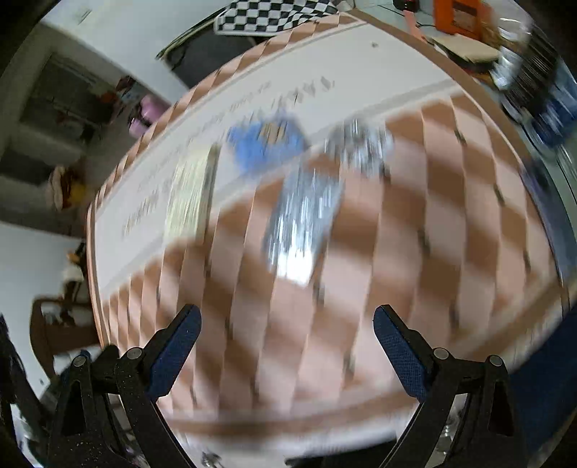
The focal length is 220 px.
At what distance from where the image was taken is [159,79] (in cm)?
75.0

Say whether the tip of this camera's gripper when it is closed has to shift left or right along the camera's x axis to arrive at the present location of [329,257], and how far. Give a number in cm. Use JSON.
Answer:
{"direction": "right", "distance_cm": 4.1}

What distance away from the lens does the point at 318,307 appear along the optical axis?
21.5 centimetres

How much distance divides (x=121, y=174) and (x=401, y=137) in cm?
57.9

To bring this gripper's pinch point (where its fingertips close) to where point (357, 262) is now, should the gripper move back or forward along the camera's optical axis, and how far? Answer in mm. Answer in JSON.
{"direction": "forward", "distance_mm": 79}

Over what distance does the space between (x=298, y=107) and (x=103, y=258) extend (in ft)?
1.702

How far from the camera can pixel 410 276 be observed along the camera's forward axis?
188 mm

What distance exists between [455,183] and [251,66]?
38.8 cm

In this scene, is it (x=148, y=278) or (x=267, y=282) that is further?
(x=148, y=278)

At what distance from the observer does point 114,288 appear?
0.358m

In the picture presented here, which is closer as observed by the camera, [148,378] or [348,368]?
[148,378]

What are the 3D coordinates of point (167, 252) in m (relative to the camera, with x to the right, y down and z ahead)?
(-0.182, 0.012, 0.303)

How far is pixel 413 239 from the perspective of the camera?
7.55 inches

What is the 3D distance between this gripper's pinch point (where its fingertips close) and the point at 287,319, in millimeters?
104

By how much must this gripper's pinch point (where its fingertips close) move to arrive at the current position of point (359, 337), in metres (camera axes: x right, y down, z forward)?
(0.069, 0.054, 0.067)

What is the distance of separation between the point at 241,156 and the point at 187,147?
0.523 feet

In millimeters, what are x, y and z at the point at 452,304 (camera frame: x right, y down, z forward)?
(162, 59, 167)

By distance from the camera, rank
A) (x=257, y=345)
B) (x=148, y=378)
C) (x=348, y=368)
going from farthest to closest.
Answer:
(x=257, y=345)
(x=348, y=368)
(x=148, y=378)

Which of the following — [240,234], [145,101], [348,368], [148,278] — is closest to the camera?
[348,368]

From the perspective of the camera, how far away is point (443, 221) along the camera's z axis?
182mm

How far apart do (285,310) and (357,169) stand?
16.8 centimetres

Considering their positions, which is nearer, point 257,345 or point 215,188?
point 257,345

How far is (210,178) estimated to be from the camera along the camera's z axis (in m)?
0.286

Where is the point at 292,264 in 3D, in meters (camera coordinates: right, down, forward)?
(0.005, 0.020, 0.231)

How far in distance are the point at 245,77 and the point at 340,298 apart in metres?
0.387

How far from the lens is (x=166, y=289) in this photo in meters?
0.294

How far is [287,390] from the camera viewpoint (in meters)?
0.211
